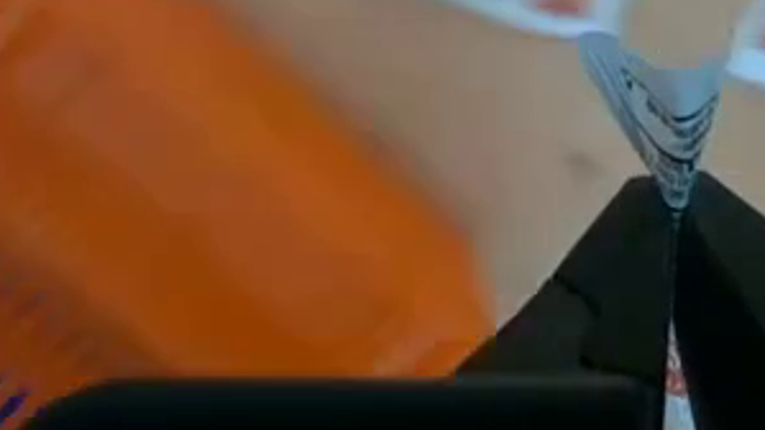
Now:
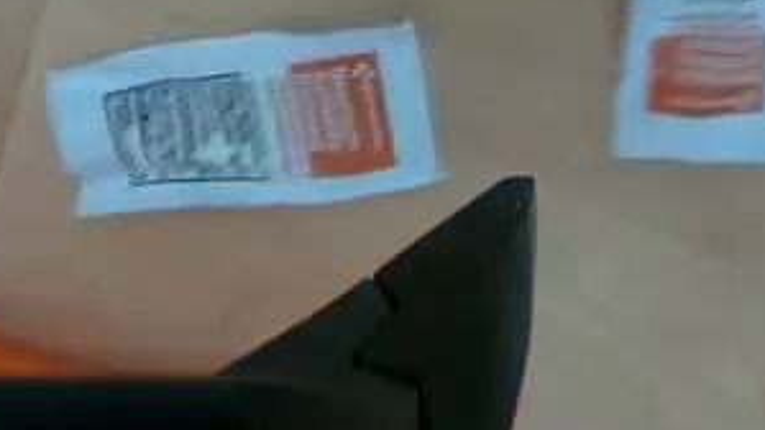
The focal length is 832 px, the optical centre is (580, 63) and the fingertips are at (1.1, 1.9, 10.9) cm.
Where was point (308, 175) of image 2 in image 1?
[528, 6]
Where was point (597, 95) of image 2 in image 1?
[728, 23]
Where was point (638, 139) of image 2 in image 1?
[744, 62]
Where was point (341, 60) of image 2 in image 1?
out of view
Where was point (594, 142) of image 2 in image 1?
[717, 54]
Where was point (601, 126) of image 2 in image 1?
[725, 45]
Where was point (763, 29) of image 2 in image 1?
out of view
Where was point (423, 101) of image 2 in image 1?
out of view
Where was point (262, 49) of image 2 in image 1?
out of view
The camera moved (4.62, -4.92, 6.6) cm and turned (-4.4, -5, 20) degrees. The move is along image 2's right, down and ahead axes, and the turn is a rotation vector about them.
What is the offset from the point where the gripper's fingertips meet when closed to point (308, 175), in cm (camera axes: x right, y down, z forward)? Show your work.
Match in image 1: (528, 6)
Lens distortion: small
Corrected for the turn = (528, 6) rotated by (4.4, 5, -20) degrees = (572, -48)
Parallax in x = 572 - 308 = 264 px
Pixels from centre = 572 - 580 = -8 px
Depth = (focal length × move right - pixels from centre × move ahead) / parallax = (832 × 4.62 - (-8) × 6.6) / 264 = (3843.84 - (-52.8)) / 264 = 3896.64 / 264 = 14.8 cm
Right of the camera = (x - centre x) × depth / focal length = (308 - 580) × 14.8 / 832 = -4.8 cm
Down from the camera = (y - centre y) × depth / focal length = (175 - 63) × 14.8 / 832 = 2.0 cm
Offset = (right, down, depth) - fingertips = (-4.8, 2.0, 14.8) - (1.1, 1.9, 10.9) = (-5.9, 0.1, 3.9) cm
Between the fingers? no
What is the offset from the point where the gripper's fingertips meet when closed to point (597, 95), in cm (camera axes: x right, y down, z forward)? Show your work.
Match in image 1: (728, 23)
Lens distortion: small
Corrected for the turn = (728, 23) rotated by (4.4, 5, -20) degrees = (770, -104)
Parallax in y = -104 - 95 = -199 px
Pixels from centre = -104 - 63 = -167 px
Depth = (focal length × move down - pixels from centre × move ahead) / parallax = (832 × (-4.92) - (-167) × 6.6) / (-199) = (-4093.44 - (-1102.2)) / (-199) = -2991.24 / (-199) = 15.0 cm
Right of the camera = (x - centre x) × depth / focal length = (597 - 580) × 15.0 / 832 = 0.3 cm
Down from the camera = (y - centre y) × depth / focal length = (95 - 63) × 15.0 / 832 = 0.6 cm
Offset = (right, down, depth) - fingertips = (0.3, 0.6, 15.0) - (1.1, 1.9, 10.9) = (-0.8, -1.3, 4.1) cm
Between the fingers? no
